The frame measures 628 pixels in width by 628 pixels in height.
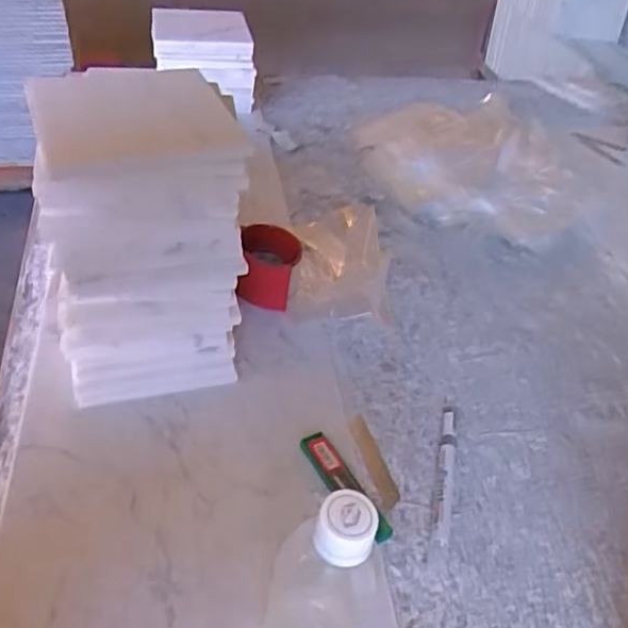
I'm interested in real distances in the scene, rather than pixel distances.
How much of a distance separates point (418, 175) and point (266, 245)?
1.032 feet

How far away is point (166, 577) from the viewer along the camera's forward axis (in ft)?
1.62

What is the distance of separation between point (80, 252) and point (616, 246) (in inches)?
29.00

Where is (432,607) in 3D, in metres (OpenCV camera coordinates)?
(0.094, 0.233, 0.514)

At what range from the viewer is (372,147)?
40.49 inches

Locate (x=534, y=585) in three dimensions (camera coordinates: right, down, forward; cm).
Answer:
(18.3, 22.5, 53.8)

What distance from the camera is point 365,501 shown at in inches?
12.90

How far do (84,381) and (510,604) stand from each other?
41.8cm

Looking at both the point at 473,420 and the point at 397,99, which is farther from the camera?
the point at 397,99

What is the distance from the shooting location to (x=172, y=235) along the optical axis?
0.52 meters

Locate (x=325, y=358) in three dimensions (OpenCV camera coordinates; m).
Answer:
(0.012, 0.048, 0.696)

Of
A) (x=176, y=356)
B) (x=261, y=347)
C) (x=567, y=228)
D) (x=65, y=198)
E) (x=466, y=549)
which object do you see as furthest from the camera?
(x=567, y=228)

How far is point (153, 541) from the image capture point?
1.694 feet

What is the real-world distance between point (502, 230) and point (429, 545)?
481 millimetres

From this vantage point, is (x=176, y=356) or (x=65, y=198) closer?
(x=65, y=198)

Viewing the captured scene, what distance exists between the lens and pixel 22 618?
46.5cm

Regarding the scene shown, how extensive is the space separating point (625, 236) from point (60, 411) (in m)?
0.79

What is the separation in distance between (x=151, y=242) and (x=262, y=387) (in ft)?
0.66

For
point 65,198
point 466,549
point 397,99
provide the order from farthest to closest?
point 397,99
point 466,549
point 65,198

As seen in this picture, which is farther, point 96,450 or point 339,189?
point 339,189

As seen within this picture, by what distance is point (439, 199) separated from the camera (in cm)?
90.7

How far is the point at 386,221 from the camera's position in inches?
36.09

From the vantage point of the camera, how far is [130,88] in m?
0.61
